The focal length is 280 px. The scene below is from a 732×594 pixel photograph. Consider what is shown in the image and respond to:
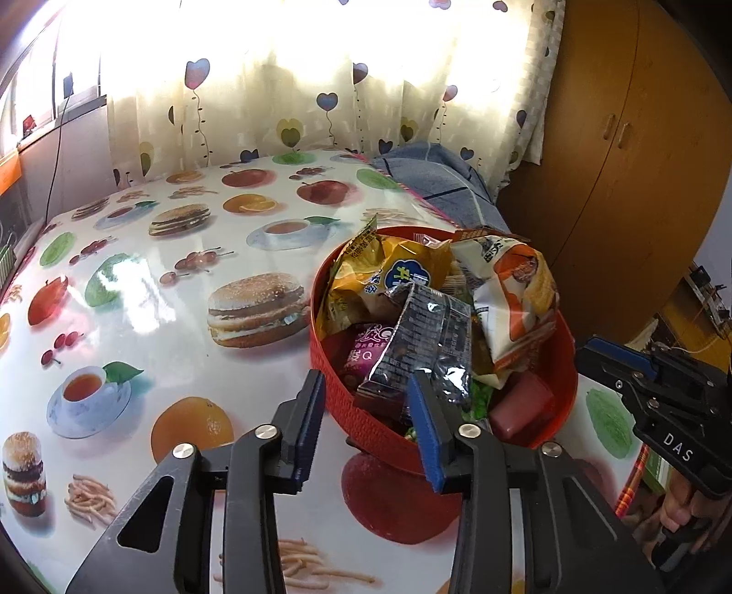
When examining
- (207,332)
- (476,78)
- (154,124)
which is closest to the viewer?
(207,332)

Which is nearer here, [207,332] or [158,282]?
[207,332]

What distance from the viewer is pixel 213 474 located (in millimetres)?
62

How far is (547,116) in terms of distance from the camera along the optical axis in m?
0.621

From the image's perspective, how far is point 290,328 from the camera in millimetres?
223

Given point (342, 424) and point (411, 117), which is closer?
point (342, 424)

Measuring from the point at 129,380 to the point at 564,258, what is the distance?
1068mm

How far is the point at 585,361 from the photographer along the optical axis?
0.141 metres

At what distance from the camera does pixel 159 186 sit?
38.0 centimetres

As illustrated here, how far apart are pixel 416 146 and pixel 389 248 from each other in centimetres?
65.4

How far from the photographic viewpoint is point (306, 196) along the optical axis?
15.30 inches

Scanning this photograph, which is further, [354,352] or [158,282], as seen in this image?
[158,282]

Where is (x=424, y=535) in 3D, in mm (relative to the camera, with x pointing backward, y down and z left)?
(-127, 140, -37)

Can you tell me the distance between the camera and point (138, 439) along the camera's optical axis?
13.1cm

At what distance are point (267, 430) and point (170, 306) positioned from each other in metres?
0.205

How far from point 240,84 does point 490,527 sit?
0.619m

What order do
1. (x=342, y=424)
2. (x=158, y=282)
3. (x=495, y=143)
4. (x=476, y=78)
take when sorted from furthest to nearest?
(x=495, y=143) → (x=476, y=78) → (x=158, y=282) → (x=342, y=424)

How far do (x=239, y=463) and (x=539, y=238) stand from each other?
1.037m

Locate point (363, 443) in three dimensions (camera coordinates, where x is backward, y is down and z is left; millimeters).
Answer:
(-154, 81, 1)

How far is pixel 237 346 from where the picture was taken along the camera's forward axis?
20.1 cm

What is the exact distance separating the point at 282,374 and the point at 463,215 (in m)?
0.547

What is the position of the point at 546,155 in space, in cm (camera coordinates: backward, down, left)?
(-68.8, -50.7, -60.9)

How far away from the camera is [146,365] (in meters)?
0.170
